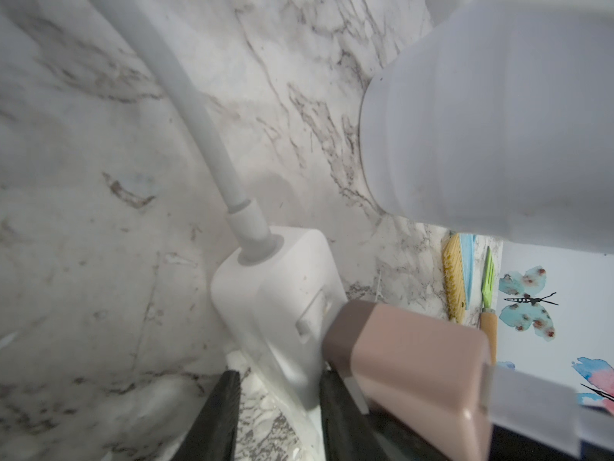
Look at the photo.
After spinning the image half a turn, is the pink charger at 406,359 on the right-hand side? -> no
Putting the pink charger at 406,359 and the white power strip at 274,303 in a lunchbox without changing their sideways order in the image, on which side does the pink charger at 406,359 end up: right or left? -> right
